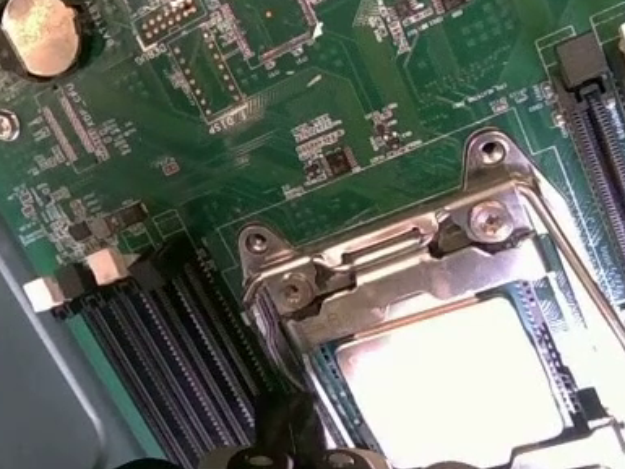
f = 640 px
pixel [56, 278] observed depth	14.8 centimeters
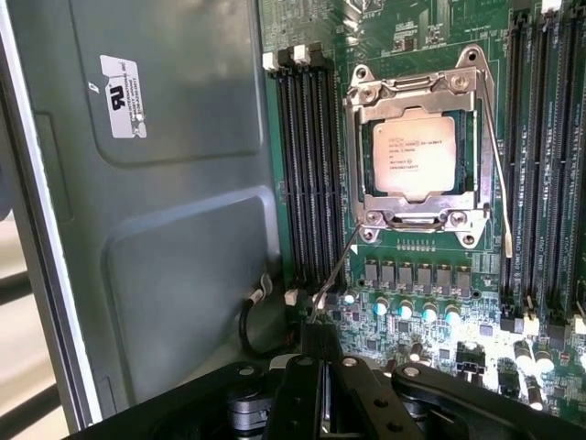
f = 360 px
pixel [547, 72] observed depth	16.4 centimeters
